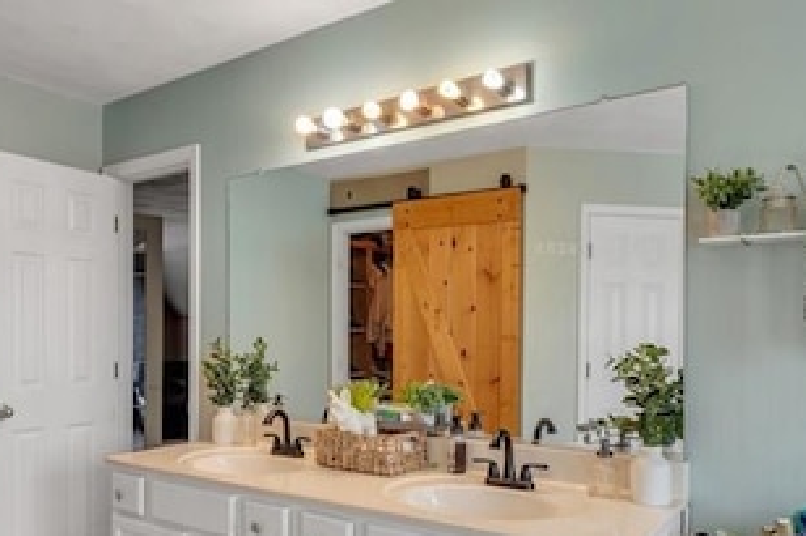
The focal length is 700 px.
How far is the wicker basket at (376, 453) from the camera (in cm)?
240.4
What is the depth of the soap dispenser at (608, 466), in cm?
205.1
